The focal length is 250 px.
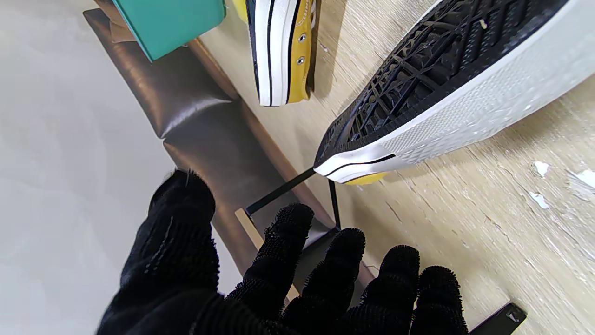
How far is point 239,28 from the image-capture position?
1.342 feet

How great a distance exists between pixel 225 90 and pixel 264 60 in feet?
1.39

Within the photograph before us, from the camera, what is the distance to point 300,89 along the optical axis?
293 mm

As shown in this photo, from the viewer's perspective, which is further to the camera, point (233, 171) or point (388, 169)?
point (233, 171)

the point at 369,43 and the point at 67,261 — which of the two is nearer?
the point at 369,43

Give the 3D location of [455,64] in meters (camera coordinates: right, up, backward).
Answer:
(0.063, 0.043, -0.096)

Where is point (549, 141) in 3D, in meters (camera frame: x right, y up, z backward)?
(0.138, 0.019, -0.134)

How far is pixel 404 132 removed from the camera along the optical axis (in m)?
0.11

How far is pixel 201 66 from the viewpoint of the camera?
25.46 inches

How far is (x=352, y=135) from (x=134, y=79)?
65.4 cm

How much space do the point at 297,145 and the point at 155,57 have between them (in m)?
0.28

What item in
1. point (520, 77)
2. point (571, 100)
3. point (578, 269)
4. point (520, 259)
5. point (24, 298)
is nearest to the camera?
point (520, 77)

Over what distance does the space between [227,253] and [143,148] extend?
304mm

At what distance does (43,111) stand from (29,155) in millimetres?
105

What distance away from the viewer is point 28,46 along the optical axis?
583mm

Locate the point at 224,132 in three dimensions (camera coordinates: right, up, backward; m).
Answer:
(-0.158, 0.107, -0.604)

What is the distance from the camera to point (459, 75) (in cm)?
9.2

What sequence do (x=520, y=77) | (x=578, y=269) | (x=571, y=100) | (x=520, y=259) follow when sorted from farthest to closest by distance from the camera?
(x=520, y=259) > (x=578, y=269) > (x=571, y=100) > (x=520, y=77)

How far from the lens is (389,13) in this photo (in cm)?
17.5

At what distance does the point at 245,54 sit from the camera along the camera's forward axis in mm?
447

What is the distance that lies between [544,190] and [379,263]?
0.30 metres

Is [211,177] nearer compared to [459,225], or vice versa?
[459,225]

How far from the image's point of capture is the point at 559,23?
0.07m
